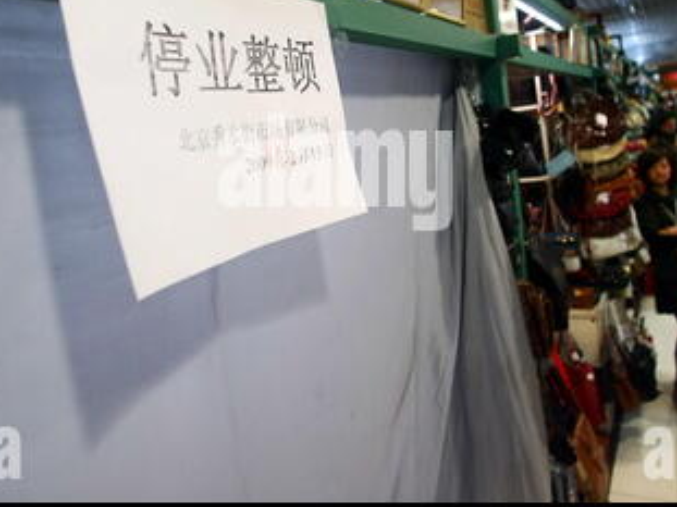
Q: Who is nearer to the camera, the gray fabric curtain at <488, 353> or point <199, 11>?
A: Point <199, 11>.
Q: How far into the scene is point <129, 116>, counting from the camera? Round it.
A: 3 ft.
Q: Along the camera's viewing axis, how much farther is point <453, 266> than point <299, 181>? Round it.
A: 3 ft.
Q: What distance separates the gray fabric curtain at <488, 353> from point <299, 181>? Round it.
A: 4 ft.
